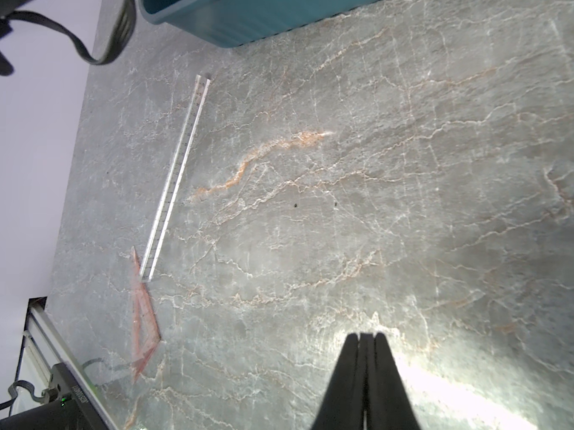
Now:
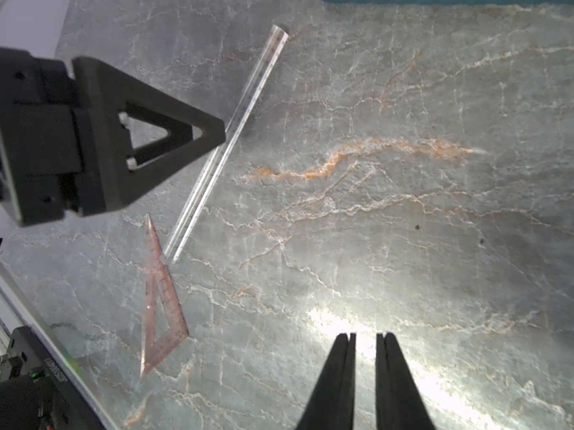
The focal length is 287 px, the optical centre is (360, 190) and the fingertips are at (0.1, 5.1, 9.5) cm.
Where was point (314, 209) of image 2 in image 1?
[232, 210]
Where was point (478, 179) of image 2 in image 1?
[330, 155]
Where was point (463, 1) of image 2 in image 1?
[309, 21]
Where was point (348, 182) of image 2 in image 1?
[251, 182]
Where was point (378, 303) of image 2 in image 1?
[275, 275]
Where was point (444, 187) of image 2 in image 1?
[309, 168]
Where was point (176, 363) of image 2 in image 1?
[154, 365]
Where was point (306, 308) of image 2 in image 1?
[232, 293]
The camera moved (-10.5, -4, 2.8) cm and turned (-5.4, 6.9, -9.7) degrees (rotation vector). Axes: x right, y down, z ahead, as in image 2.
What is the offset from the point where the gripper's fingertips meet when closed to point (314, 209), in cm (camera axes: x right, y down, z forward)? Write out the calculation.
Match in image 1: (232, 210)
Lens distortion: small
With the camera's turn undone = (232, 210) rotated by (5.4, -6.9, 9.7) degrees = (189, 157)
Shift in x = 189 - 314 = -125 px
Pixels from centre = 189 - 360 = -171 px
Depth = (focal length * move right - pixels from centre * move ahead) / shift = (287 * (-10.5) - (-171) * 2.8) / (-125) = (-3013.5 - (-478.8)) / (-125) = -2534.7 / (-125) = 20.3 cm
Right of the camera: about -3.3 cm
Down from the camera: about 1.2 cm
From the fingertips = (right, down, depth) - fingertips = (-3.3, 1.2, 20.3) - (0.1, 5.1, 9.5) = (-3.4, -3.9, 10.8) cm
Is that point where the fingertips would close? no
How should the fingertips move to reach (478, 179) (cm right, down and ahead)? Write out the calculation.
Match in image 1: (330, 155)
Lens distortion: small
With the camera's turn undone = (330, 155) rotated by (5.4, -6.9, 9.7) degrees = (303, 119)
Shift in x = 303 - 478 = -175 px
Pixels from centre = 303 - 360 = -57 px
Depth = (focal length * move right - pixels from centre * move ahead) / shift = (287 * (-10.5) - (-57) * 2.8) / (-175) = (-3013.5 - (-159.6)) / (-175) = -2853.9 / (-175) = 16.3 cm
Right of the camera = (x - centre x) * depth / focal length = (478 - 360) * 16.3 / 287 = 6.7 cm
Down from the camera = (y - centre y) * depth / focal length = (179 - 190) * 16.3 / 287 = -0.6 cm
From the fingertips = (right, down, depth) - fingertips = (6.7, -0.6, 16.3) - (0.1, 5.1, 9.5) = (6.6, -5.7, 6.8) cm
Is that point where the fingertips would close? no
